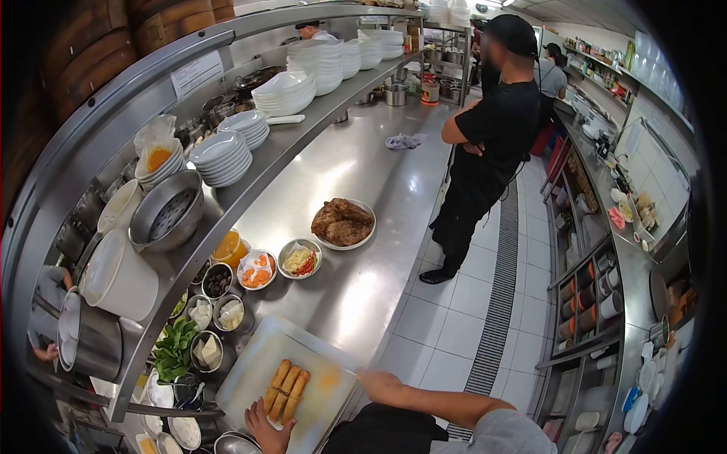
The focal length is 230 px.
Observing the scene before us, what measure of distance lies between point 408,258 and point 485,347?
1.157 meters

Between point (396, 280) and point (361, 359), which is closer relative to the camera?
point (361, 359)

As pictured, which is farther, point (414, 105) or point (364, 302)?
point (414, 105)

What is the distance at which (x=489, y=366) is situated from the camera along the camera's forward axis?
121.7cm

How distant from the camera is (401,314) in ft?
4.965

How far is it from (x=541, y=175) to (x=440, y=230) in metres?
2.394

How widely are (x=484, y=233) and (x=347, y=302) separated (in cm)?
170.2

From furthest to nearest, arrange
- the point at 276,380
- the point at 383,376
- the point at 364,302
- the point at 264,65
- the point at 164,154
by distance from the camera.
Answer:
1. the point at 264,65
2. the point at 364,302
3. the point at 276,380
4. the point at 383,376
5. the point at 164,154

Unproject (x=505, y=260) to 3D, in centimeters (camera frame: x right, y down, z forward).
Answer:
(131.0, 26.4, 168.0)

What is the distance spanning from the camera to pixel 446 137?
778 millimetres

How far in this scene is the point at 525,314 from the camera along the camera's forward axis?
1.349m

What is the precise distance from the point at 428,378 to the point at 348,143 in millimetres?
1680

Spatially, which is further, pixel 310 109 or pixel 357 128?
pixel 357 128

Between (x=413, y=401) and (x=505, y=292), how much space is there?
5.184 ft

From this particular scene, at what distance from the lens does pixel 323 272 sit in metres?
0.792

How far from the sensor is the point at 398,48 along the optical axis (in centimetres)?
89.6

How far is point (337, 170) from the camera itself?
1.536 metres

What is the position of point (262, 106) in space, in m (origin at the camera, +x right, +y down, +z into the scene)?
(-0.244, -0.332, 0.524)

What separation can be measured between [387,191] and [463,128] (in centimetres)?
45.0

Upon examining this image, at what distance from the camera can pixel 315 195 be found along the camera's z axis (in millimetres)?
1594

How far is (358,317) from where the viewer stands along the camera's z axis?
2.200ft

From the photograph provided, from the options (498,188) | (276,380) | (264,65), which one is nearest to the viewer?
(276,380)

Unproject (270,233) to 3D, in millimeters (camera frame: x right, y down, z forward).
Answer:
(-640, 25, 1732)
